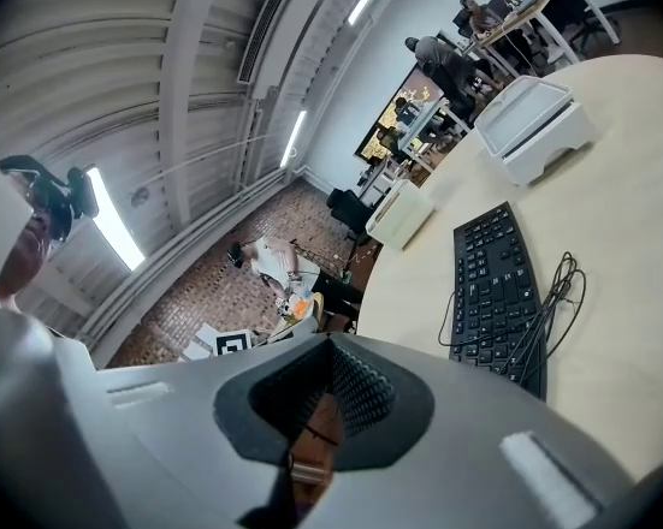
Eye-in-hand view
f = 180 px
In this image, is the spot at (223, 232) over 4 m away from the camera? Yes or no?
Answer: No
The spot at (201, 314) is it farther from camera than the spot at (292, 174)? Yes or no?
Answer: No
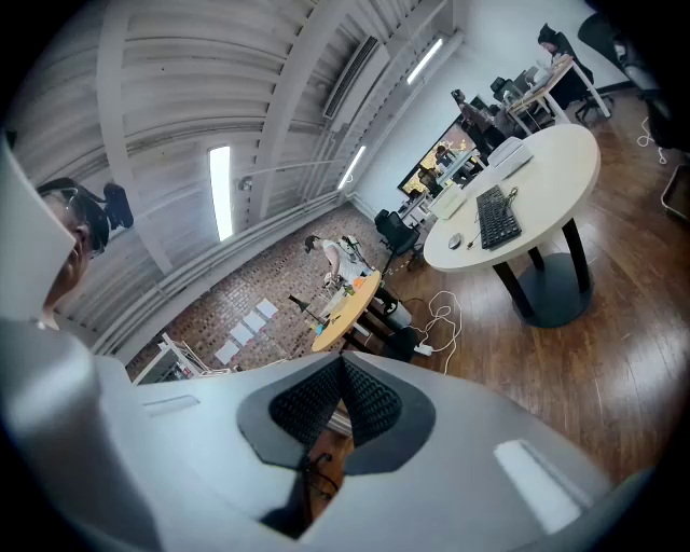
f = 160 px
In this image, is the spot at (446, 135) over 7 m away from the camera? Yes or no?
Answer: No
The spot at (358, 199) is it farther from camera than the spot at (236, 229)? Yes or no?
Answer: Yes
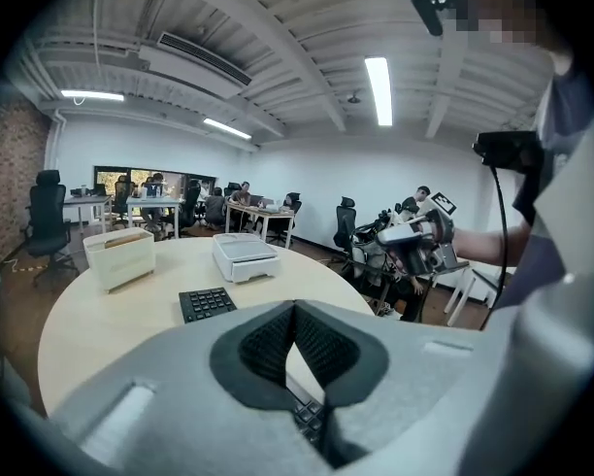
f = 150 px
In this image, is the spot at (318, 188) over 8 m away from the camera? Yes or no?
Answer: No
The spot at (230, 192) is it farther from camera than the spot at (252, 144)? Yes or no?
Answer: No
